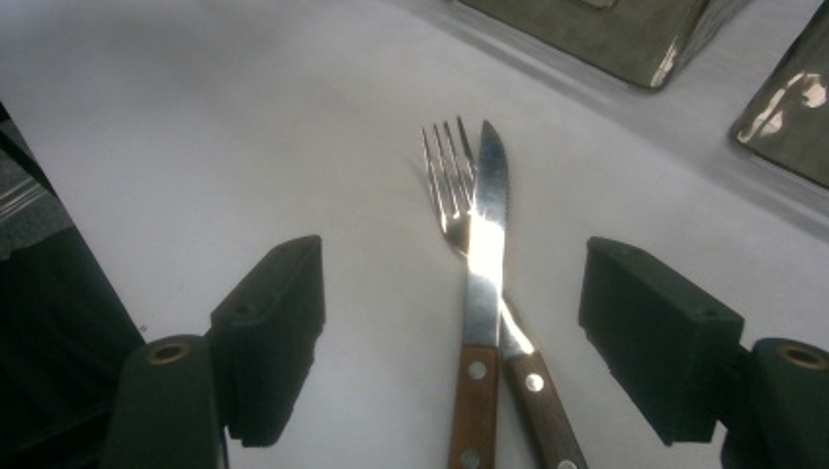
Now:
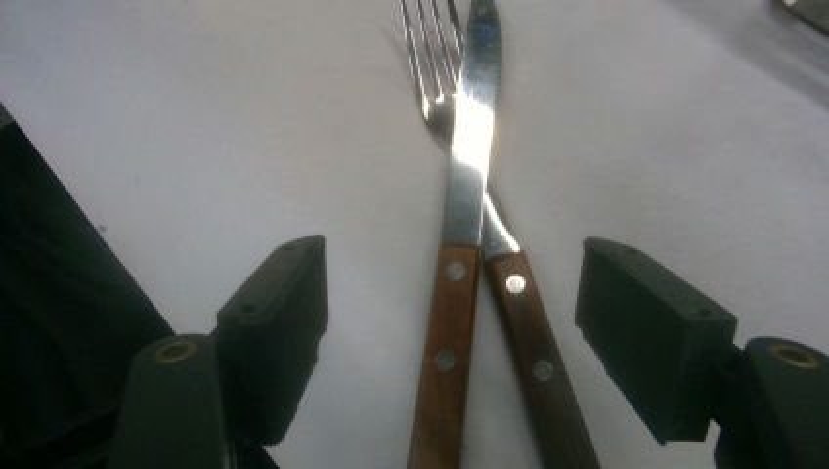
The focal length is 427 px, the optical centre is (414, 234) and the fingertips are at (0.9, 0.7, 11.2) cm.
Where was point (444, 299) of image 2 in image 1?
[467, 398]
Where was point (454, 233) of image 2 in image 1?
[473, 335]
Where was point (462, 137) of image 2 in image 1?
[477, 248]
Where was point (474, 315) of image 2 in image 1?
[496, 414]
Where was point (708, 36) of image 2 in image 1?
[682, 165]
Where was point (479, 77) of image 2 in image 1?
[491, 198]
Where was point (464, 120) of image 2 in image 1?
[478, 233]
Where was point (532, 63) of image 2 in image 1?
[536, 187]
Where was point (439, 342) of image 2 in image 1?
[464, 441]
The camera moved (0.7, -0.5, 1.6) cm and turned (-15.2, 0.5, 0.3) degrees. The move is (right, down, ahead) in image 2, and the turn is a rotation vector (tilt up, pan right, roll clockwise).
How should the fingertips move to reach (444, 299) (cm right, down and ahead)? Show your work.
Match in image 1: (467, 398)
Lens distortion: small
Corrected for the turn = (467, 398) rotated by (15.2, -0.5, -0.3) degrees = (461, 277)
Disparity in y = 277 - 299 = -22 px
Pixels from centre = 277 - 234 = 43 px
Depth = (focal length × move down - pixels from centre × move ahead) / disparity = (427 × (-0.5) - 43 × 1.6) / (-22) = (-213.5 - 68.8) / (-22) = -282.3 / (-22) = 12.8 cm
Right of the camera = (x - centre x) × depth / focal length = (444 - 414) × 12.8 / 427 = 0.9 cm
Down from the camera = (y - centre y) × depth / focal length = (299 - 234) × 12.8 / 427 = 1.9 cm
Offset = (right, down, depth) - fingertips = (0.9, 1.9, 12.8) - (0.9, 0.7, 11.2) = (0.0, 1.2, 1.6) cm
If I closed now, would that point be between the fingertips? maybe
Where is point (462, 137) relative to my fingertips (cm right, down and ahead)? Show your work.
Match in image 1: (477, 248)
Lens distortion: small
Corrected for the turn = (477, 248) rotated by (15.2, -0.5, -0.3) degrees = (475, 133)
Disparity in x = 475 - 462 = 13 px
Pixels from centre = 475 - 414 = 61 px
Depth = (focal length × move right - pixels from centre × move ahead) / disparity = (427 × 0.7 - 61 × 1.6) / 13 = (298.9 - 97.6) / 13 = 201.3 / 13 = 15.5 cm
Right of the camera = (x - centre x) × depth / focal length = (462 - 414) × 15.5 / 427 = 1.7 cm
Down from the camera = (y - centre y) × depth / focal length = (137 - 234) × 15.5 / 427 = -3.5 cm
Offset = (right, down, depth) - fingertips = (1.7, -3.5, 15.5) - (0.9, 0.7, 11.2) = (0.8, -4.2, 4.3) cm
If I closed now, would that point be between the fingertips? no
